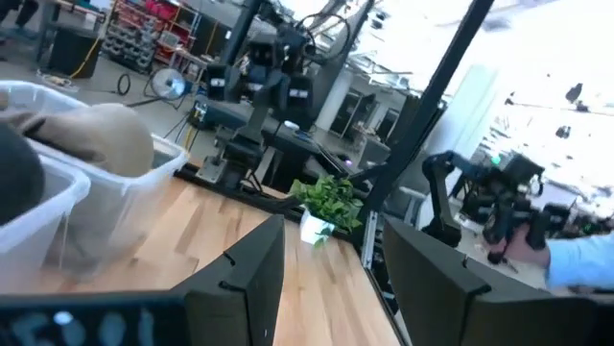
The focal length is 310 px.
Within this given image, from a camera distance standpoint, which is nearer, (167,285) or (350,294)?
(167,285)

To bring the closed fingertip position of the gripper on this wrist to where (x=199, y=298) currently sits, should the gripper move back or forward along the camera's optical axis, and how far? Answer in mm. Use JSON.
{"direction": "back", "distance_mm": 73}

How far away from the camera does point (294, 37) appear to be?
0.521m

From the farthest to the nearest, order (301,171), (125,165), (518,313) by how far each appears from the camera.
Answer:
(301,171) > (125,165) > (518,313)

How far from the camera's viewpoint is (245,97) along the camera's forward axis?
21.29 inches

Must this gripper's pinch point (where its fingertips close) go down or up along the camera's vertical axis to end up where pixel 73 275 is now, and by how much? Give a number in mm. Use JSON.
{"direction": "down", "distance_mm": 85}

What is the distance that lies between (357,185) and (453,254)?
64.7 centimetres

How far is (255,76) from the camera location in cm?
51.5

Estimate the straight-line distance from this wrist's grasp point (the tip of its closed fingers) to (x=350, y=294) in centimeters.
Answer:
44.6

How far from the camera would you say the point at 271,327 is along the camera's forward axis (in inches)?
3.26

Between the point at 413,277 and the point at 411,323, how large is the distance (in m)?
0.013

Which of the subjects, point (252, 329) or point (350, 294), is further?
point (350, 294)

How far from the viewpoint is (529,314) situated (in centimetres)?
4.7

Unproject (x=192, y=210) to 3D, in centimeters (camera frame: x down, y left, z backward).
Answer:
(5.6, 19.9, -52.4)

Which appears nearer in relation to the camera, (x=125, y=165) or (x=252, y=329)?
(x=252, y=329)

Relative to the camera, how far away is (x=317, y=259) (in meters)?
0.561

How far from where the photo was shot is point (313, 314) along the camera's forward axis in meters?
0.437

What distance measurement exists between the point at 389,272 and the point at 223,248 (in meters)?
0.413

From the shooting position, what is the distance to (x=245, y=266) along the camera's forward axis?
6.8 centimetres

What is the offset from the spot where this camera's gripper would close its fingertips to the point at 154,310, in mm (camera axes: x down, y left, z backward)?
(-4, 27, 75)

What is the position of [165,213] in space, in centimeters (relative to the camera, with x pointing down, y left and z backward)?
(5.7, 22.4, -48.1)

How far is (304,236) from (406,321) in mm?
520

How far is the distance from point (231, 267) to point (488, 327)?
51mm

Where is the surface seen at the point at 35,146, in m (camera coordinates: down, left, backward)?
(-0.027, 0.243, -0.272)

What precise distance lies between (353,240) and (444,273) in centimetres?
63.2

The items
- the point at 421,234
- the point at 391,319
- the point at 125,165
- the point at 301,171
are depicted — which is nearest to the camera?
the point at 421,234

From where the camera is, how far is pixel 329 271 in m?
0.547
